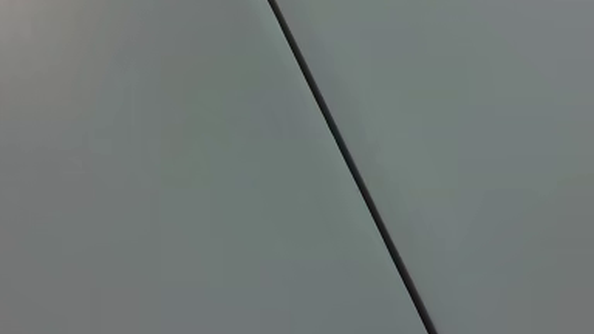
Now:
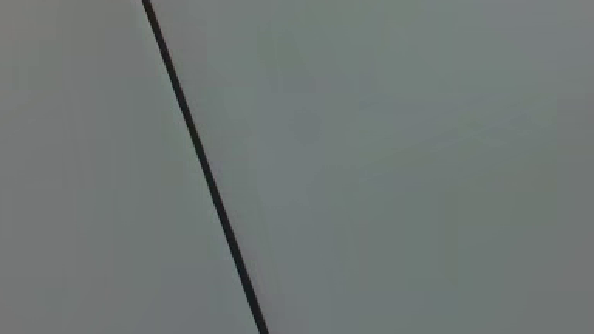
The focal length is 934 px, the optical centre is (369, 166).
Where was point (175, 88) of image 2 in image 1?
[343, 151]
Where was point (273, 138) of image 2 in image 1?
[442, 190]
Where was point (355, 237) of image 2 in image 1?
[536, 282]
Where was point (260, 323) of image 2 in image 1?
out of view
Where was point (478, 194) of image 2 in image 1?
out of view
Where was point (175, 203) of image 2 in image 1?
[355, 260]
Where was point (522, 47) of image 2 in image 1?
out of view
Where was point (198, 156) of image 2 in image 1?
[372, 214]
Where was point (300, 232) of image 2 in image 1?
[481, 281]
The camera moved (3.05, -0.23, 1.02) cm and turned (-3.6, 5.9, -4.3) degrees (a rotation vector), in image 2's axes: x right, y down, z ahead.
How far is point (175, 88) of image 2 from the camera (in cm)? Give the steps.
Match in image 1: (343, 151)
Lens distortion: small
Without the rotation = (343, 151) rotated by (3.6, -5.9, 4.3) degrees = (249, 86)
Parallax in x = 249 − 175 = 74 px
Pixels from centre = 249 − 369 = -120 px
Depth = (focal length × move right − pixels from centre × move ahead) / parallax = (934 × 3.05 − (-120) × 1.02) / 74 = (2848.7 − (-122.4)) / 74 = 2971.1 / 74 = 40.1 cm
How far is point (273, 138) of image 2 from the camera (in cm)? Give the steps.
Match in image 1: (442, 190)
Lens distortion: small
Without the rotation = (442, 190) rotated by (3.6, -5.9, 4.3) degrees = (346, 133)
Parallax in x = 346 − 273 = 73 px
Pixels from centre = 346 − 369 = -23 px
Depth = (focal length × move right − pixels from centre × move ahead) / parallax = (934 × 3.05 − (-23) × 1.02) / 73 = (2848.7 − (-23.46)) / 73 = 2872.16 / 73 = 39.3 cm
